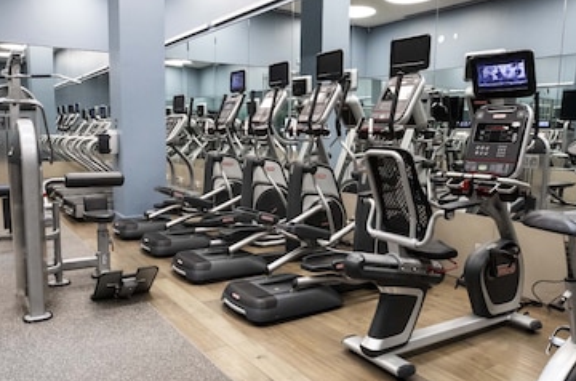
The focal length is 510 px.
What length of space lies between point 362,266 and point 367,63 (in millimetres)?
4011

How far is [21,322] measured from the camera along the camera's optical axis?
10.6ft

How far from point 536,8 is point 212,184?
12.2ft

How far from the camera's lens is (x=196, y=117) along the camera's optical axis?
7610 mm

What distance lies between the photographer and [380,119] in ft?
11.9

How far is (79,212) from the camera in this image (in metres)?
4.93

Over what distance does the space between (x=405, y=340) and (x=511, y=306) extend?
0.96m

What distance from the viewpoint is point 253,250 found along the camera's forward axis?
5174 millimetres

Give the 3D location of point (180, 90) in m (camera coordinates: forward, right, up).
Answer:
(8.97, -1.91, 1.75)

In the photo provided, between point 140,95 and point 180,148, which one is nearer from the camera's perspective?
point 140,95

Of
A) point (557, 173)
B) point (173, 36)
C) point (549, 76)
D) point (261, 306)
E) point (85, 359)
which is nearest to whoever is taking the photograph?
point (85, 359)

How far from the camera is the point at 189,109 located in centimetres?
734

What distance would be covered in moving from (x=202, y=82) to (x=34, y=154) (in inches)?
223

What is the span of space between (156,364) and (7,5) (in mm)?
8989

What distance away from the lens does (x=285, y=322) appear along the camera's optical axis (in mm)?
3338

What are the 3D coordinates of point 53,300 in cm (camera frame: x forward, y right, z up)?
(367, -173, -81)

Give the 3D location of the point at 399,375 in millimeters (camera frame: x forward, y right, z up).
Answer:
(2544, 554, -927)

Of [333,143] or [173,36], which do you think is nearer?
[333,143]

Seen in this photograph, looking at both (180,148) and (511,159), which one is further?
(180,148)

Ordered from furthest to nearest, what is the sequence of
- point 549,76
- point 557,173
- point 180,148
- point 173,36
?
point 173,36 > point 180,148 > point 557,173 > point 549,76

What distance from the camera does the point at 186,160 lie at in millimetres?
7336

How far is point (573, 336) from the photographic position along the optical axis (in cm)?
206

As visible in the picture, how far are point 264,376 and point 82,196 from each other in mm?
4329
